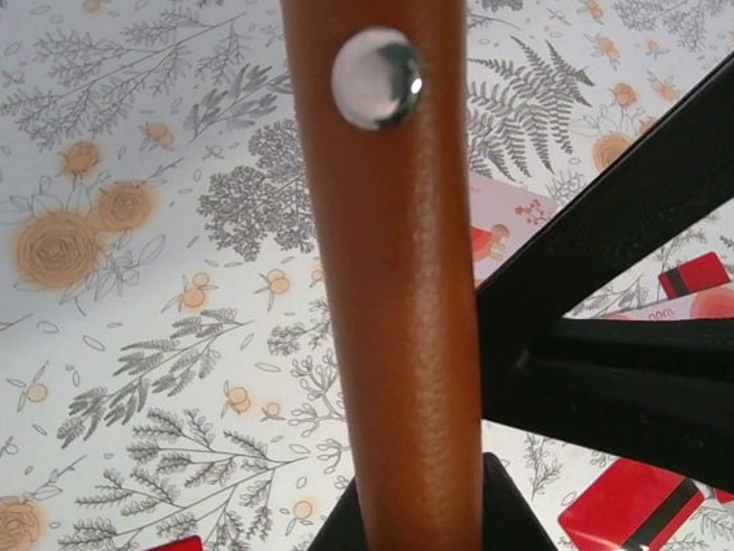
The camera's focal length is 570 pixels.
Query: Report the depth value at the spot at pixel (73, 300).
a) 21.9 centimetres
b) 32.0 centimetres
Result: b
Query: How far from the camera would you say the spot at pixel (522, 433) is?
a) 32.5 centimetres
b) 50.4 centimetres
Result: a
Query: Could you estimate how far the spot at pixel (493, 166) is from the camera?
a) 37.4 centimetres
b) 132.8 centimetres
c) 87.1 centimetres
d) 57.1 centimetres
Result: a
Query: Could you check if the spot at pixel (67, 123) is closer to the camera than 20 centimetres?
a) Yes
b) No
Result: b
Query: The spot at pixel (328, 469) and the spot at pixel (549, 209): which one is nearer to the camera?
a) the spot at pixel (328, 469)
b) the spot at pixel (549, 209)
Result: a
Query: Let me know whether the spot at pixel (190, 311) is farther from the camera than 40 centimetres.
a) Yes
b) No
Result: b
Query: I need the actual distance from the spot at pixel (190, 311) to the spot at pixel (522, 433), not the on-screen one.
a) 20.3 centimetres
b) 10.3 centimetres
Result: a
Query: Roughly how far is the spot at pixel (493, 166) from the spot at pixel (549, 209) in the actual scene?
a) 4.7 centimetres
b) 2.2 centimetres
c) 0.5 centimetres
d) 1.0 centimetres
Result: a
